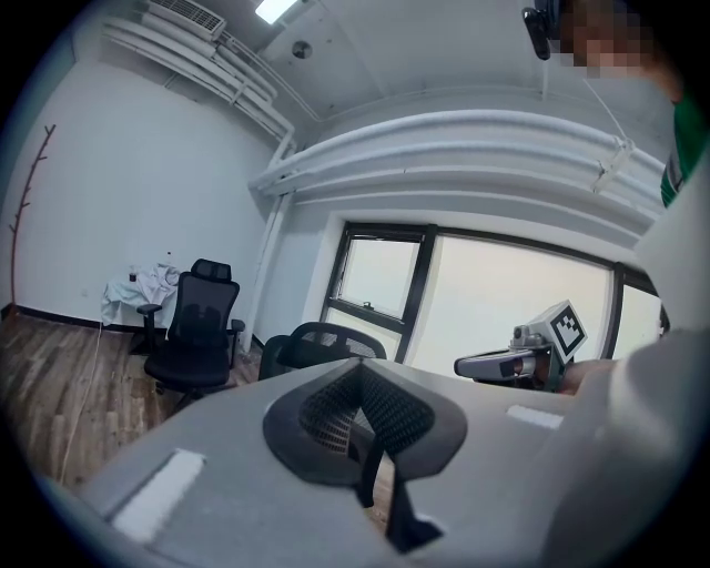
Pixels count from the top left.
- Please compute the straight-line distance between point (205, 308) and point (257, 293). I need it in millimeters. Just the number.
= 706
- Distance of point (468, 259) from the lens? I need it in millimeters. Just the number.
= 1186
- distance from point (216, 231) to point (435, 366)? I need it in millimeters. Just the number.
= 2566
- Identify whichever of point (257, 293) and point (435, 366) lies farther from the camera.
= point (257, 293)
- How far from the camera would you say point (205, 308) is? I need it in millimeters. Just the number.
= 1034
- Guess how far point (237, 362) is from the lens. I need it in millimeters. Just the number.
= 1454
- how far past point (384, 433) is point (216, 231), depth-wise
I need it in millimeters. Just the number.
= 1449
